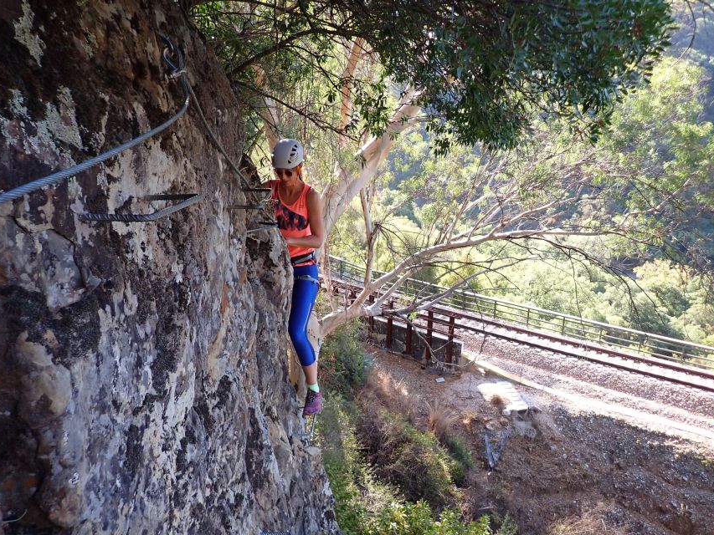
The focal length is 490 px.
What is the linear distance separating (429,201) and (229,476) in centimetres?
791

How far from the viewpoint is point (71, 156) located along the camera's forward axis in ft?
5.92

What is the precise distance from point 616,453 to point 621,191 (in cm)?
519

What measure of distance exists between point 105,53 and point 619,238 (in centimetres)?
850

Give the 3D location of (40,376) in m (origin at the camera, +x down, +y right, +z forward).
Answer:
(0.34, -1.00, 1.55)

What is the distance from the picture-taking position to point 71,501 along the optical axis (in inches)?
64.7

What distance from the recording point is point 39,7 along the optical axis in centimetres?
183

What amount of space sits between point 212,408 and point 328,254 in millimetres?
5940

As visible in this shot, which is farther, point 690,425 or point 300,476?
point 690,425

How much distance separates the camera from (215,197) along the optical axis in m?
3.02

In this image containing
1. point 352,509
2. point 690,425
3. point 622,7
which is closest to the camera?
point 622,7

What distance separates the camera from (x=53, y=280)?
1636 millimetres

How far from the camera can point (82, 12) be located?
79.3 inches

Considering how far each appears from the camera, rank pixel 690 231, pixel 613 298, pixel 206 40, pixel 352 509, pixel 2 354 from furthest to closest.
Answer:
pixel 613 298, pixel 690 231, pixel 352 509, pixel 206 40, pixel 2 354

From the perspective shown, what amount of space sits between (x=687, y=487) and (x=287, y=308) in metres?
8.99

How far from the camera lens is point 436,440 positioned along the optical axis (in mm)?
9200

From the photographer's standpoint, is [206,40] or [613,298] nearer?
[206,40]

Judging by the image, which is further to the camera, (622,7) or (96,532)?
(622,7)

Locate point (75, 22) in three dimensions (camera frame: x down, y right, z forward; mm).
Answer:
(-983, -1129, 1969)

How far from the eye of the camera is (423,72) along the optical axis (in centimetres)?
325

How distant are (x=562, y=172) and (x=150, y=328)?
777 centimetres

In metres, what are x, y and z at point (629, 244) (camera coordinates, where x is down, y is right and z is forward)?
(-0.40, 4.74, 8.41)

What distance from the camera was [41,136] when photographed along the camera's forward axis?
5.50 ft
